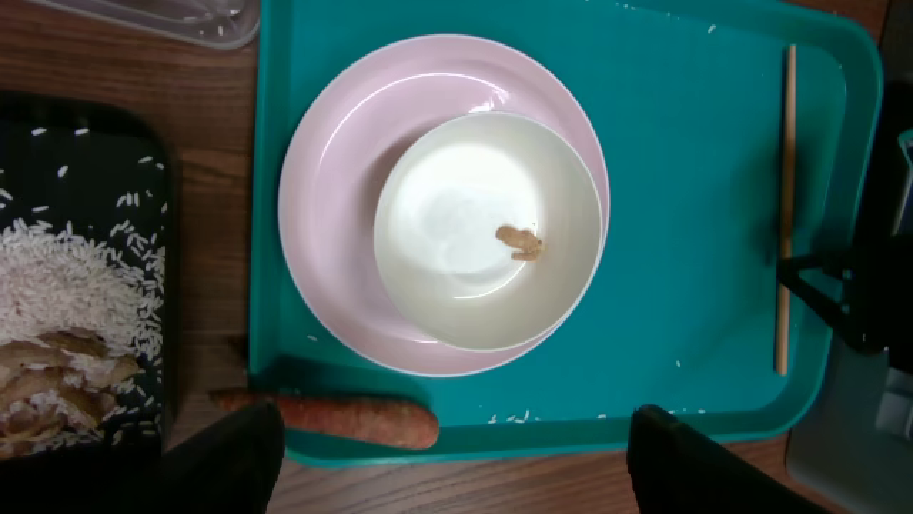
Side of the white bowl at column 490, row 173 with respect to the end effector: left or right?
right

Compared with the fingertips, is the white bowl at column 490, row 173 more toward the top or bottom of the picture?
top

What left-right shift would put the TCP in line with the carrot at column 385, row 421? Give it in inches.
1.5 inches left

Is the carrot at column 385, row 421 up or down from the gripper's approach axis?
down

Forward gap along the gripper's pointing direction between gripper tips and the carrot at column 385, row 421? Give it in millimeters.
120 millimeters

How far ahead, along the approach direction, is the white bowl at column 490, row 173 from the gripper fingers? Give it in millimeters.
192 millimeters

